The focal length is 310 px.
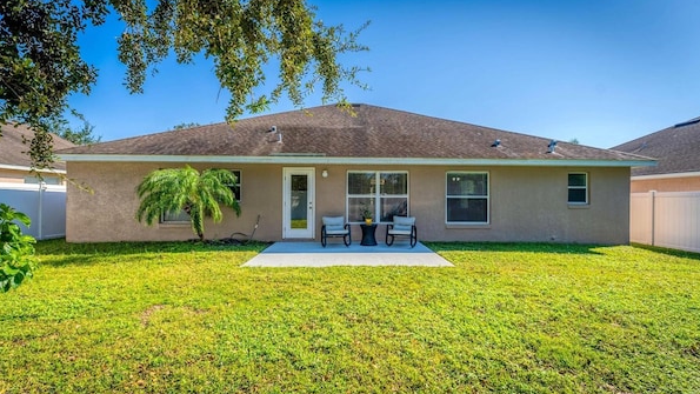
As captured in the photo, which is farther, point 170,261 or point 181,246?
point 181,246

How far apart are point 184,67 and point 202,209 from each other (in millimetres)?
4696

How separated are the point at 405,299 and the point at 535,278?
3109 millimetres

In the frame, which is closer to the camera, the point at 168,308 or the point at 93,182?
the point at 168,308

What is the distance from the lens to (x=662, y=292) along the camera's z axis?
552cm

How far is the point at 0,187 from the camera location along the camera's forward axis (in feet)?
32.4

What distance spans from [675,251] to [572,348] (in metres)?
9.75

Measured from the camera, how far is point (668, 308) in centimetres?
475

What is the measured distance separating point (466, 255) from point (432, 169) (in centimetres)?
343

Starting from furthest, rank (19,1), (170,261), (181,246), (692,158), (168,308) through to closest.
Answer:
(692,158)
(181,246)
(170,261)
(168,308)
(19,1)

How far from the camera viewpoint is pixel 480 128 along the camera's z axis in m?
13.4

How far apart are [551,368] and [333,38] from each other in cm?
513

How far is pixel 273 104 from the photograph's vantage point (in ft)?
15.9

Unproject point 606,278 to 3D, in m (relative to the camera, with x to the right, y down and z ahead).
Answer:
(5.25, 1.66, 6.41)

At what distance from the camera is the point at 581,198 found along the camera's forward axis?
11.0 meters

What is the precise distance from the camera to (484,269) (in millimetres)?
6940

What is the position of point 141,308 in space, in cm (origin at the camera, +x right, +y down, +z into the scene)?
(-312, 167, 470)

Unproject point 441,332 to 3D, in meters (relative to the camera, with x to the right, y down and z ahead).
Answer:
(1.16, 1.71, 3.97)

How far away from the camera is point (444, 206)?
10768 millimetres

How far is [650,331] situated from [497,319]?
1.85 metres

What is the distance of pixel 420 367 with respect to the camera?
10.7 ft

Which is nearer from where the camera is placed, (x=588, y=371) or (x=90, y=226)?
(x=588, y=371)

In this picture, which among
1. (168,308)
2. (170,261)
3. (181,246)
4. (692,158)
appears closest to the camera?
(168,308)
